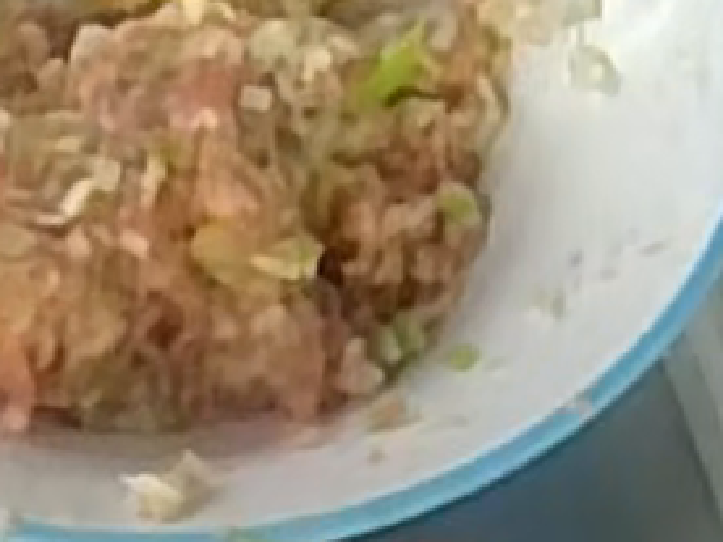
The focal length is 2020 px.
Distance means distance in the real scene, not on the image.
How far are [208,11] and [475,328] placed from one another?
2.91 inches

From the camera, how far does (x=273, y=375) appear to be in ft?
1.13

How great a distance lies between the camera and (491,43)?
39.0 cm

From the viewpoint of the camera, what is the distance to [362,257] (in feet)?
1.19

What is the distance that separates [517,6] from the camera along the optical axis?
1.280ft

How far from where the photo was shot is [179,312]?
35.1cm

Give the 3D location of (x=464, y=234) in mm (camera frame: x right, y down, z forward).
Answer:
(19, -7, 374)

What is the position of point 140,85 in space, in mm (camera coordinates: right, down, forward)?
(-39, -33, 353)

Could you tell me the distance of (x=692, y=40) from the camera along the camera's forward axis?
35.9cm

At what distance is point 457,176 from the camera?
1.240ft

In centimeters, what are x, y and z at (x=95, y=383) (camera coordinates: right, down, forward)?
(-4.5, 1.9, 34.1)

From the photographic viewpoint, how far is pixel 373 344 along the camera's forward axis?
34.7cm

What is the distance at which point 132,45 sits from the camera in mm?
355
